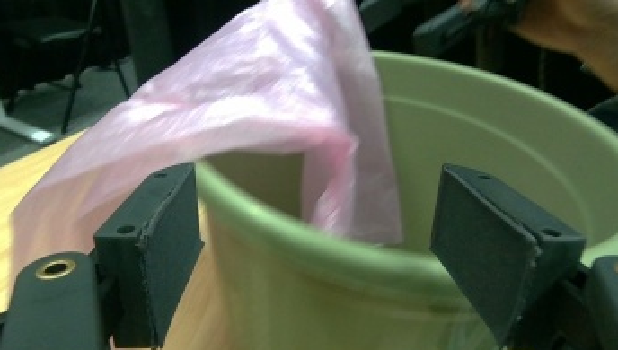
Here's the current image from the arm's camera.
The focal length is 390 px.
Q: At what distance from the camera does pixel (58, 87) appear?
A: I'd estimate 224.7 centimetres.
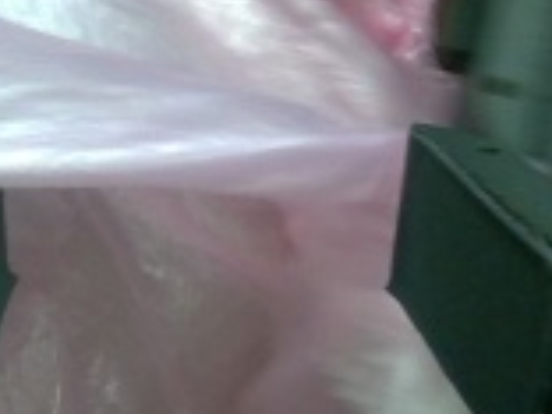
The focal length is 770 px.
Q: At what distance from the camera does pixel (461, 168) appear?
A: I'd estimate 9.6 centimetres.
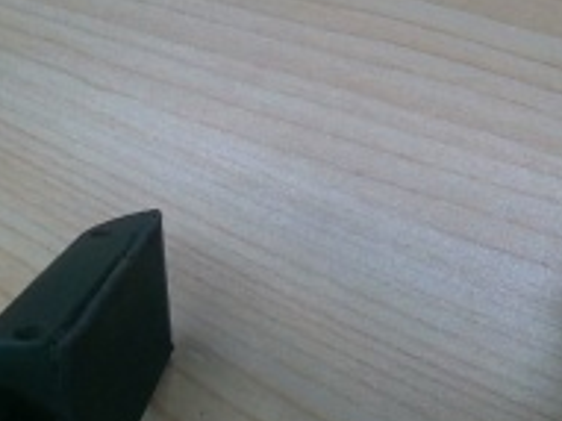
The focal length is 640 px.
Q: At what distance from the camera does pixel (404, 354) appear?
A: I'd estimate 10.2 centimetres.
